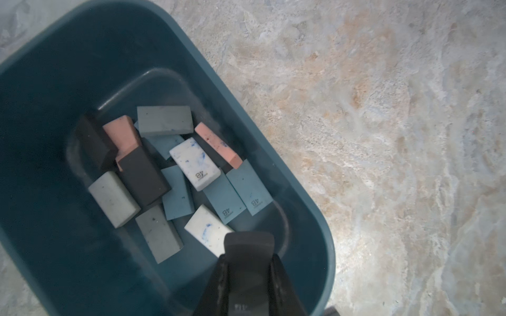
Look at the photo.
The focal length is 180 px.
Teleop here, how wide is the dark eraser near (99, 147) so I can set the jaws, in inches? Close to 1.0 in.
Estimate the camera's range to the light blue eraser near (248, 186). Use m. It's 0.163 m away.
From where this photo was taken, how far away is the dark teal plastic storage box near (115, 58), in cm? 15.1 cm.
